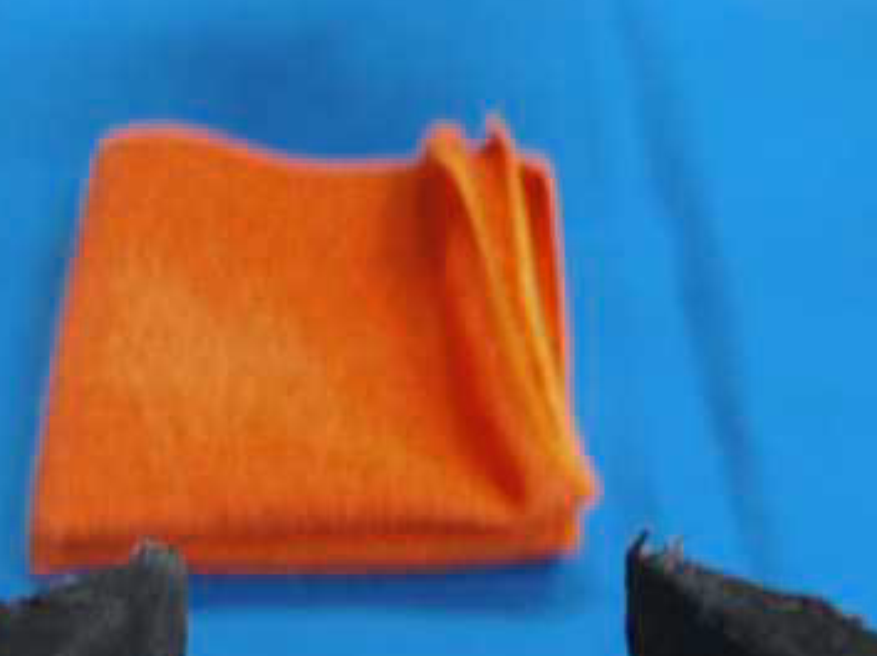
- Estimate the orange towel at pixel x=313, y=362's real width, not how big it looks in the image. Measure in centimetres.
- About 13.9 cm
- camera to the orange towel at pixel x=313, y=362 distance pls
Measure in centimetres.
- About 43.1 cm
